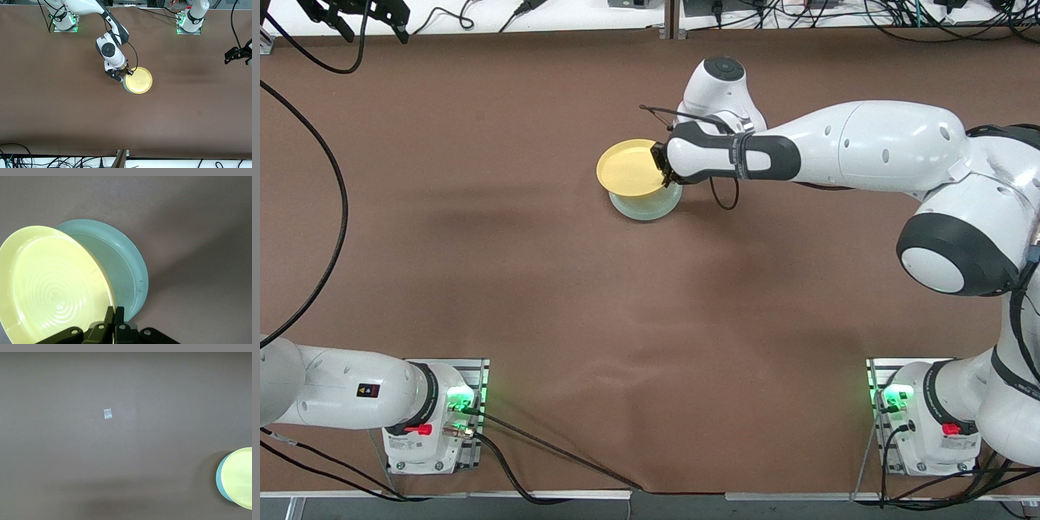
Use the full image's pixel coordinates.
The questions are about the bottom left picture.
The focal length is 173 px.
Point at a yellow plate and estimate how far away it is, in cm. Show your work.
Position in the image: (242, 478)
Opposite edges: (236, 450), (236, 503)
Size in the image = 503 - 450 = 53 px
Actual size ≈ 17.1 cm
Distance = focal length * actual size / size in the image = 173 * 17.1 / 53 = 55.8 cm
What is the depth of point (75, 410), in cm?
55.2
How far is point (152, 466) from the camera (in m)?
0.567
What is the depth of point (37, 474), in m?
0.581
